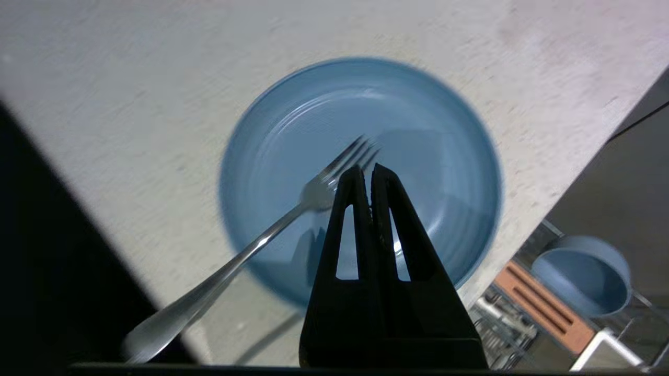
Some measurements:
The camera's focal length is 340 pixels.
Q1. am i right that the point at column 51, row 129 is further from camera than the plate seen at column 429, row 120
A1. Yes

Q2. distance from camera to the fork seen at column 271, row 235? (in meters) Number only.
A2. 0.250

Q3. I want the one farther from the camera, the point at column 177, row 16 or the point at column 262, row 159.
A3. point at column 177, row 16

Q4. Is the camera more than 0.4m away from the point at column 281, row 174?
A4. No

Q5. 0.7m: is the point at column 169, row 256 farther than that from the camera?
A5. No

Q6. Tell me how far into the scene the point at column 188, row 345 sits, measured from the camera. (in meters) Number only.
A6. 0.244

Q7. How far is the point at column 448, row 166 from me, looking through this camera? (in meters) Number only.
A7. 0.256

